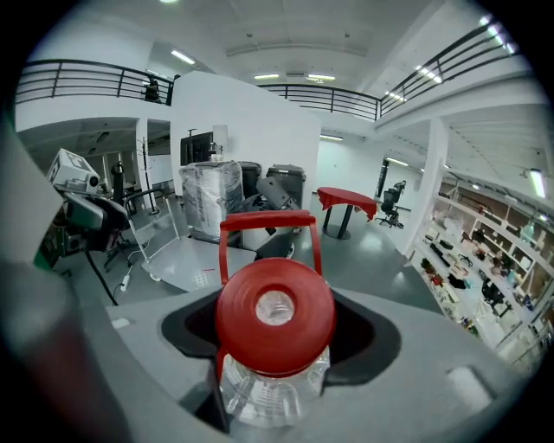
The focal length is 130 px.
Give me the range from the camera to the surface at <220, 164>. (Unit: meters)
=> 1.239
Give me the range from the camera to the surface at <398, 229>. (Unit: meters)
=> 3.536
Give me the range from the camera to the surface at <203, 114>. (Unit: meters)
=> 2.308
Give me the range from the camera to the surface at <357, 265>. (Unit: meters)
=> 1.592
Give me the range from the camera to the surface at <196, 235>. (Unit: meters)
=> 1.534
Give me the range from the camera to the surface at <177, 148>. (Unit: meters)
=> 2.789
